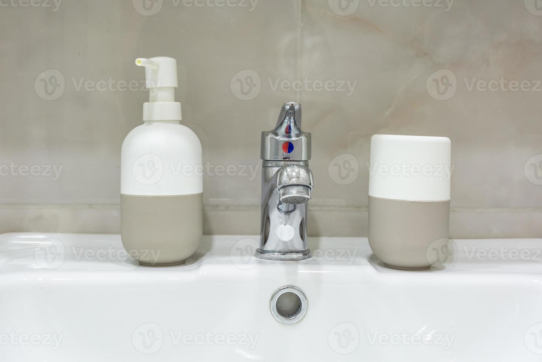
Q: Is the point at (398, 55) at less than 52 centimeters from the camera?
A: no
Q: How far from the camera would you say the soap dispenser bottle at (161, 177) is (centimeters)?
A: 55.8 centimeters
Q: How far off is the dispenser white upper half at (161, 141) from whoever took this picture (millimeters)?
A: 560 millimeters
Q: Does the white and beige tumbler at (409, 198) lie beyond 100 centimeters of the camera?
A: no
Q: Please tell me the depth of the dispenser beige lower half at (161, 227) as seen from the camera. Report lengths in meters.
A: 0.559 meters
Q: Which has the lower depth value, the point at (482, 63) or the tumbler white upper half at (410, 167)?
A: the tumbler white upper half at (410, 167)
